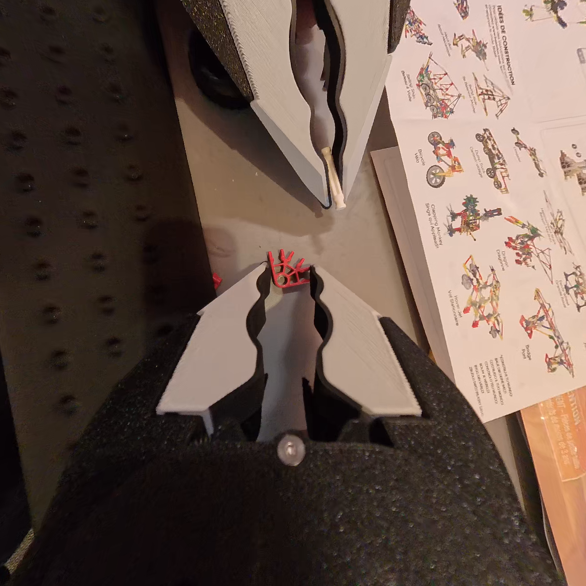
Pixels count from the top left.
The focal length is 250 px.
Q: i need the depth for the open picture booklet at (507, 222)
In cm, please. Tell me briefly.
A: 16 centimetres or so.
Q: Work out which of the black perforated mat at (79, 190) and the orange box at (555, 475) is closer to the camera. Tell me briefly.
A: The black perforated mat, I think.
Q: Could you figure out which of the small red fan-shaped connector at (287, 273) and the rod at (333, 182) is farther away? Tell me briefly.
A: The small red fan-shaped connector.
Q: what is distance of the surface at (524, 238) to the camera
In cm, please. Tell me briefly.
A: Roughly 16 centimetres from the viewpoint.
